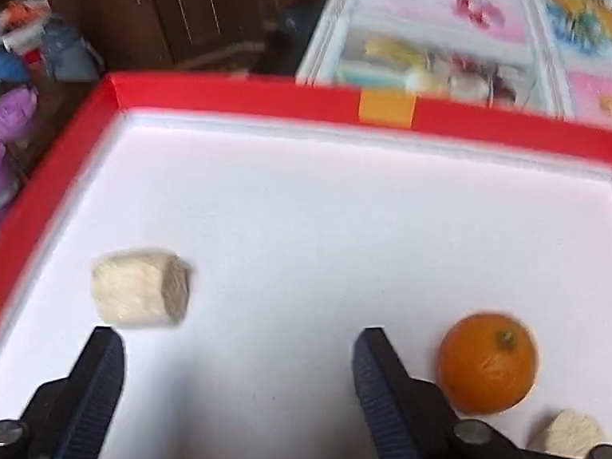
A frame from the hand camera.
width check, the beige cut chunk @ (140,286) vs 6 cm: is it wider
no

